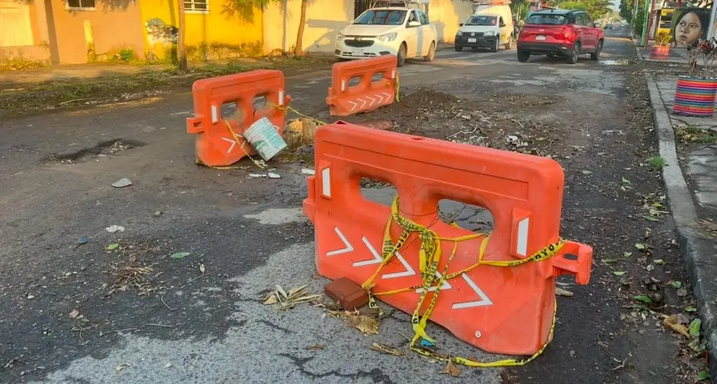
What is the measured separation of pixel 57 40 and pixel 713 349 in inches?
649

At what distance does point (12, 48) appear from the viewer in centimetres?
1408

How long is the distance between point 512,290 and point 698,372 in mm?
1103

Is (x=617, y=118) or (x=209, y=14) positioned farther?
(x=209, y=14)

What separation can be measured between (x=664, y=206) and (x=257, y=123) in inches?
180

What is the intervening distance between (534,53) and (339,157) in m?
18.3

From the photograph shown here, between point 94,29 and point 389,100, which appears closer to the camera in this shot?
point 389,100

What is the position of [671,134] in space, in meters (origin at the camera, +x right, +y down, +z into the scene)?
(4.65, -0.86, 8.31)

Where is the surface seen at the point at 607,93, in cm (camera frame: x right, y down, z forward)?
(573, -226, 1288)

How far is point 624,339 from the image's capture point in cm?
332

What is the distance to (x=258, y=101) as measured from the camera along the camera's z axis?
1022 cm

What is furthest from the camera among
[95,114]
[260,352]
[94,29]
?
[94,29]

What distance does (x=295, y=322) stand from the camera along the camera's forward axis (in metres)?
3.35

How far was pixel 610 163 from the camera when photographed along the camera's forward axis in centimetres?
721

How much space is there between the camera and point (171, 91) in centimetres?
1234

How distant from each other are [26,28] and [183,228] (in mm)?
12599

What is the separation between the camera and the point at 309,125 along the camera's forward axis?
9.23 m

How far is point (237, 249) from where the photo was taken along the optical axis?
4.41m

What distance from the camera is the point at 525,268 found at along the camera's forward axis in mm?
2951

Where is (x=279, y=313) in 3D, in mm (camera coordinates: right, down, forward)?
(-489, 747, 3445)

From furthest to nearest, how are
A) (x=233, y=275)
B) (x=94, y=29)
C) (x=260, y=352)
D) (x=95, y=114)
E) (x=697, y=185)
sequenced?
(x=94, y=29) > (x=95, y=114) > (x=697, y=185) > (x=233, y=275) > (x=260, y=352)

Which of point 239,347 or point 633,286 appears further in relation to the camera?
point 633,286

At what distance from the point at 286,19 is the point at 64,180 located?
16470 mm
